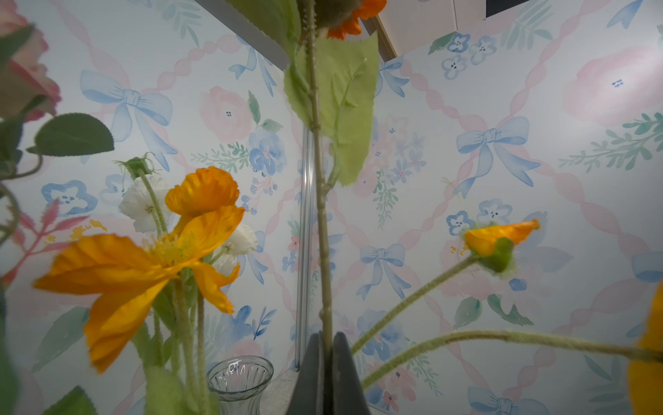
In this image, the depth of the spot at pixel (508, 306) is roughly 52.4cm.
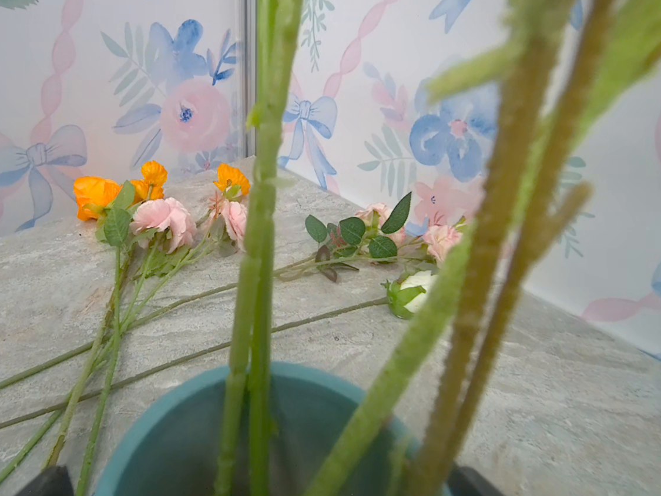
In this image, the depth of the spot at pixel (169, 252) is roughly 45.8cm.
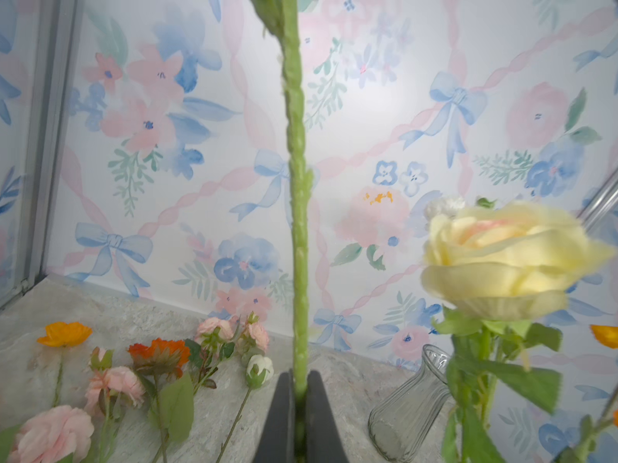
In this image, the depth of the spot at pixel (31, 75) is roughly 37.4cm.
